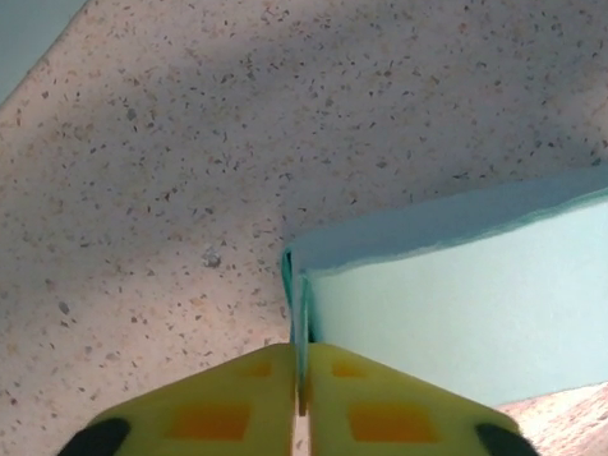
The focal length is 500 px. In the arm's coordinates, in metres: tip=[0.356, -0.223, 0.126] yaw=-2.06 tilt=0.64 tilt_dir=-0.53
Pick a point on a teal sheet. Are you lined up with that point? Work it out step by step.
Teal sheet: pixel (509, 293)
Where the gripper would land, going straight down: (294, 316)
Gap right in the image ≈ 0.087 m
Gap up in the image ≈ 0.010 m
Image right, in the arm's axes = (cos(yaw), sin(yaw)) = (cos(-2.06), sin(-2.06)) = (-0.470, -0.883)
Image up, in the arm's axes = (-sin(yaw), cos(yaw)) = (0.883, -0.470)
Move = gap right × image right + gap up × image up = 0.087 × (-0.470, -0.883) + 0.010 × (0.883, -0.470) = (-0.032, -0.082) m
New position = tip + move = (0.356, -0.223) + (-0.032, -0.082) = (0.324, -0.305) m
Distance to move = √((-0.032)² + (-0.082)²) = 0.088 m
Lined up (within 0.02 m)? 0.088 ≥ 0.02, so no
